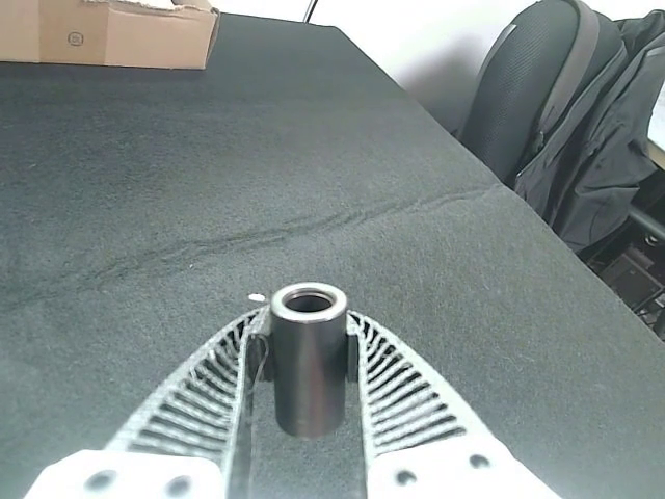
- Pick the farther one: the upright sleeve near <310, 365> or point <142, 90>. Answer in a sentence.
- Out of the upright sleeve near <310, 365> and point <142, 90>, the one further from the camera is point <142, 90>.
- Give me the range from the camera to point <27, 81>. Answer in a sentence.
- Judging by eye, point <27, 81> is 33.7 centimeters from the camera.
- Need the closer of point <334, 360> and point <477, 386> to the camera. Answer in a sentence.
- Looking at point <334, 360> and point <477, 386>, the camera sits closer to point <334, 360>.
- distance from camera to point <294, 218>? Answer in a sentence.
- The distance between the lens and point <294, 218> is 33.7 centimeters.
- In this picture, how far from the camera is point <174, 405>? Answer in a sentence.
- The z-distance from the camera to point <174, 405> is 9.2 centimeters.
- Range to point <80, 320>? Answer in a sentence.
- The distance between the camera and point <80, 320> comes out to 22.7 centimeters.
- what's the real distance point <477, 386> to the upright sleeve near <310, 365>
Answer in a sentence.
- Point <477, 386> and the upright sleeve near <310, 365> sit about 20.2 centimeters from each other.
